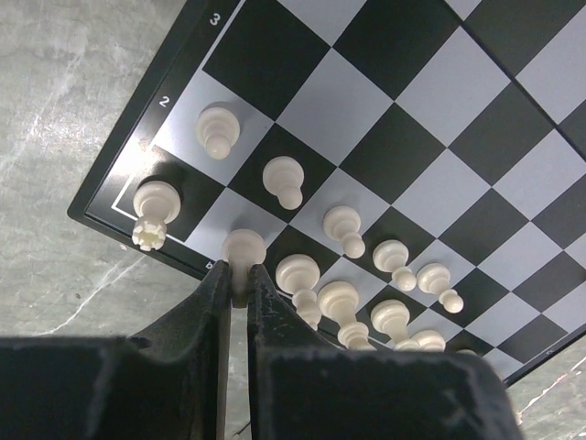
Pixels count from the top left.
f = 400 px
| estimated depth of the surface at [394, 170] | 16 cm |
| distance from camera to the corner rook located at [156, 203] | 14 cm |
| nearer the camera, the surface at [566, 43] or the surface at [378, 280] | The surface at [566, 43] |
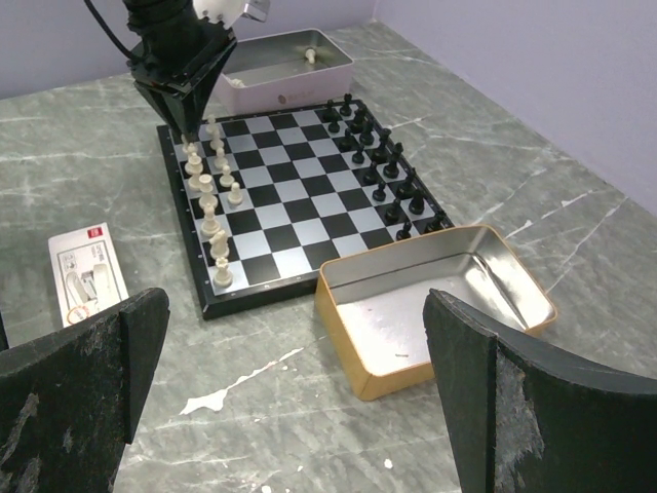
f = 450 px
| estimated depth of the board located at [301, 195] | 50 cm |
| distance from camera to the surface at [269, 282] | 42 cm |
| nearer the camera, the surface at [543, 79] or the surface at [639, 74] | The surface at [639, 74] |
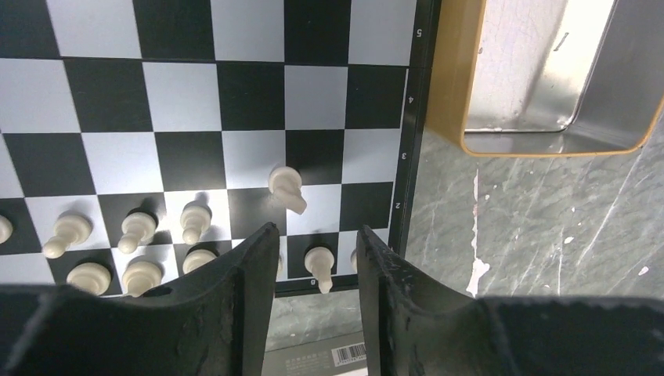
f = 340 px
| estimated depth of the pale knight located at [286, 189] | 17 cm |
| distance from camera to the surface at [427, 74] | 18 cm |
| nearer the camera, the surface at [218, 172] or the surface at [434, 228] | The surface at [218, 172] |
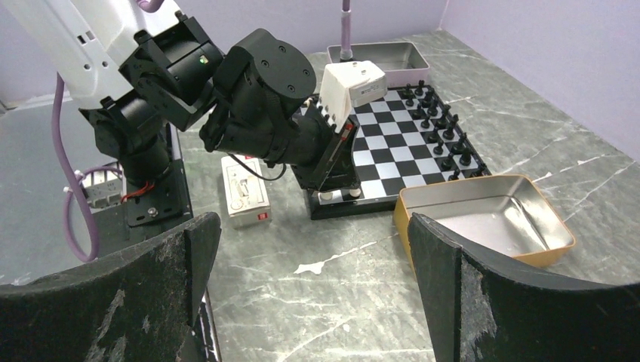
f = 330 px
| estimated depth of the surface at [410, 126] | 57 cm |
| distance from camera to the bench located at [340, 308] | 37 cm |
| nearer the camera, the tin located at [490, 222] or the surface at [357, 44] | The tin located at [490, 222] |
